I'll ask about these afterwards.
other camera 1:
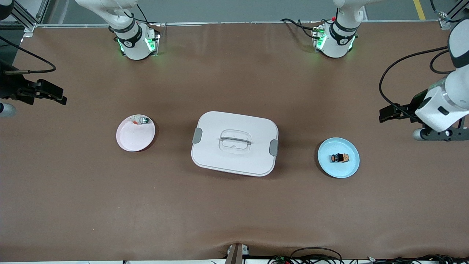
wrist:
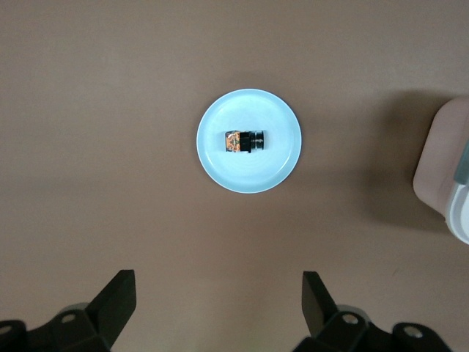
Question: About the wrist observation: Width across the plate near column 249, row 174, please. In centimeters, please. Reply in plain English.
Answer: Edge to edge, the plate near column 249, row 174 spans 18.7 cm.

